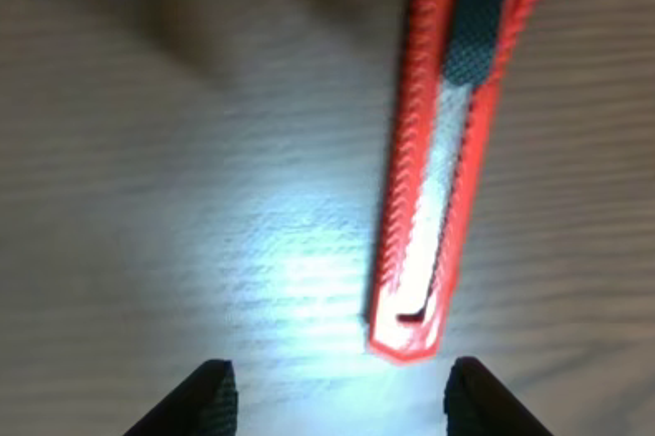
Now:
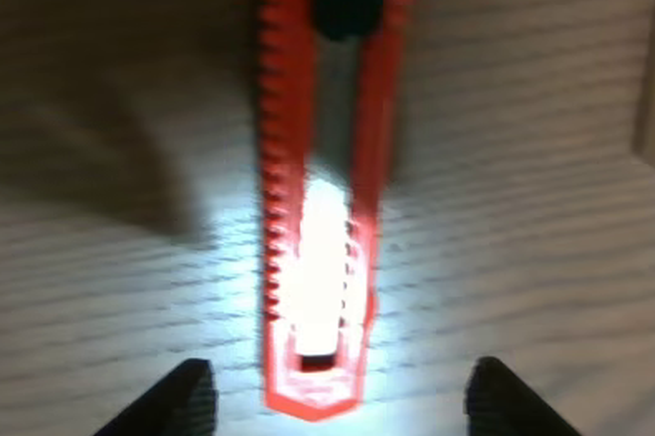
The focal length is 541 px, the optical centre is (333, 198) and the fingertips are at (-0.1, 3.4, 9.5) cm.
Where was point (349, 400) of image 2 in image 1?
[427, 350]
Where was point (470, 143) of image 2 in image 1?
[535, 162]
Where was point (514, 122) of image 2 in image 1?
[569, 149]
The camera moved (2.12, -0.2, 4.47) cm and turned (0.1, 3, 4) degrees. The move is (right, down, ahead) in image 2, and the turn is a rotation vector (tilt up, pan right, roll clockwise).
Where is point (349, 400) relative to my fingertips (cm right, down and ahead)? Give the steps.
Match in image 1: (427, 350)
Lens distortion: small
Without the rotation = (427, 350) rotated by (-0.1, -3, -4) degrees = (408, 344)
Parallax in x = 408 - 349 = 59 px
Pixels from centre = 408 - 333 = 75 px
Depth = (focal length * move right - pixels from centre * move ahead) / parallax = (541 * 2.12 - 75 * 4.47) / 59 = (1146.92 - 335.25) / 59 = 811.67 / 59 = 13.8 cm
Right of the camera = (x - centre x) * depth / focal length = (349 - 333) * 13.8 / 541 = 0.4 cm
Down from the camera = (y - centre y) * depth / focal length = (400 - 198) * 13.8 / 541 = 5.2 cm
From the fingertips = (right, down, depth) - fingertips = (0.4, 5.2, 13.8) - (-0.1, 3.4, 9.5) = (0.5, 1.8, 4.3) cm
Would the fingertips close on that exact spot? no
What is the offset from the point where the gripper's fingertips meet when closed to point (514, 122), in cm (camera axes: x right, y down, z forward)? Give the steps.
Match in image 1: (569, 149)
Lens distortion: small, but the point shifts too little to triangulate reliably
Depth by eye ~ 12.0 cm
Right of the camera = (x - centre x) * depth / focal length = (514 - 333) * 12.0 / 541 = 4.0 cm
Down from the camera = (y - centre y) * depth / focal length = (122 - 198) * 12.0 / 541 = -1.7 cm
From the fingertips = (right, down, depth) - fingertips = (4.0, -1.7, 12.0) - (-0.1, 3.4, 9.5) = (4.1, -5.1, 2.5) cm
Would the fingertips close on that exact spot? no
